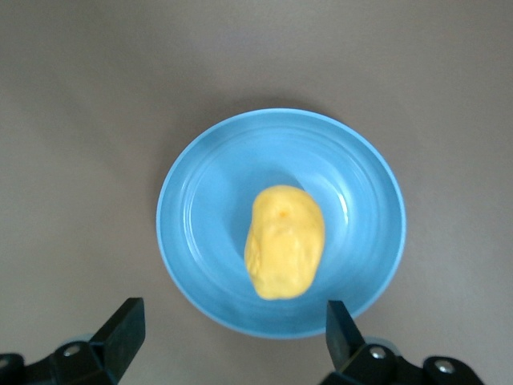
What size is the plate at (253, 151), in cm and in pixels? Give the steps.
Real size ≈ 19.7 cm
Edges: (156, 223), (405, 223)
Apparent size = 405 - 156 = 249 px
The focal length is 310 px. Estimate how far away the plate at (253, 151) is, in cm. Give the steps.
Depth = focal length · real size / apparent size = 310 · 19.7 / 249 = 24.5 cm
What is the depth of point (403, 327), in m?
0.295
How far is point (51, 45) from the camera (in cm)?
24.2
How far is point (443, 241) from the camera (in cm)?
26.8
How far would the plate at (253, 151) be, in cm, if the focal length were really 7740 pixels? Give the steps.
Depth = focal length · real size / apparent size = 7740 · 19.7 / 249 = 612.4 cm
